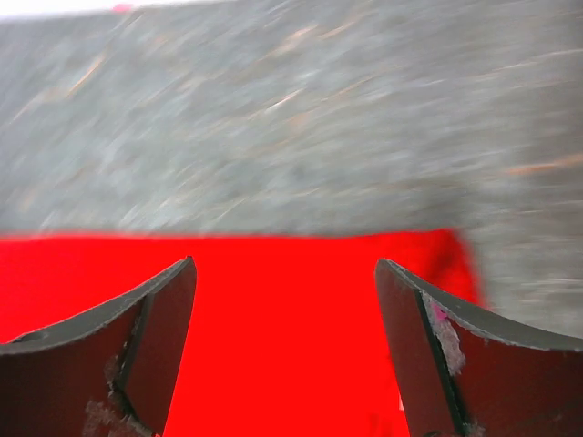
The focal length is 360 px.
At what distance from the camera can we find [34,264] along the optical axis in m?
0.444

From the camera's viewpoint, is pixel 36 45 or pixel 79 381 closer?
pixel 79 381

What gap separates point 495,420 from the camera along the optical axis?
0.224 ft

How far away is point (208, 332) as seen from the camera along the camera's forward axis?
13.23 inches

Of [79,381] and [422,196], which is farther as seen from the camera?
[422,196]

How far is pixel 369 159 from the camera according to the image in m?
0.312

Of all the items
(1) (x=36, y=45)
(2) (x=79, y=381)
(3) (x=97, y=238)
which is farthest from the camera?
(1) (x=36, y=45)

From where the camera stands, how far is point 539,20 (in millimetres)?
277

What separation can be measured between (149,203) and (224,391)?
0.695 ft

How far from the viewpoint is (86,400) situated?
7.0 centimetres

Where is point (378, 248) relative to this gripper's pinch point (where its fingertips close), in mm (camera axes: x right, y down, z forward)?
(75, 3, 145)

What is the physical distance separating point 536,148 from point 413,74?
115 millimetres

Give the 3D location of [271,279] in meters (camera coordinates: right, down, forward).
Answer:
(-0.016, 0.054, 0.321)

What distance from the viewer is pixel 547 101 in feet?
0.880

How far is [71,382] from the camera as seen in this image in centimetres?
6.6

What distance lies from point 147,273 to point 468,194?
1.037 ft

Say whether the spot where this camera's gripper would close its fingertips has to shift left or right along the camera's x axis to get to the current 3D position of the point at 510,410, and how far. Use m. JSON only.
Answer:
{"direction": "right", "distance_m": 0.041}

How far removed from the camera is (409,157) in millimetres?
300

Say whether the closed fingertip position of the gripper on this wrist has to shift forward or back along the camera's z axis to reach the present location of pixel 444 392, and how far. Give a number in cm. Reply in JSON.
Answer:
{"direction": "back", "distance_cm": 6.2}

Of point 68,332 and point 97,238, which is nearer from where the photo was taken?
point 68,332

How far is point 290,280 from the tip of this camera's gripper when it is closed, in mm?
168

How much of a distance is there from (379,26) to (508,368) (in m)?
0.334

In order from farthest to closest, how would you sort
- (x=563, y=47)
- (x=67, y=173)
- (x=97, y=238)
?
(x=67, y=173)
(x=97, y=238)
(x=563, y=47)

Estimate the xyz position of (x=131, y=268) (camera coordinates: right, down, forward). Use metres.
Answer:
(-0.171, 0.052, 0.383)

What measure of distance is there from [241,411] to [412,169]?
10.14 inches

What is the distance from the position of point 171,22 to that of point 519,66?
36.5 cm

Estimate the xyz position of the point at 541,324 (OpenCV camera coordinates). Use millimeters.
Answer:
(181, 76, 253)
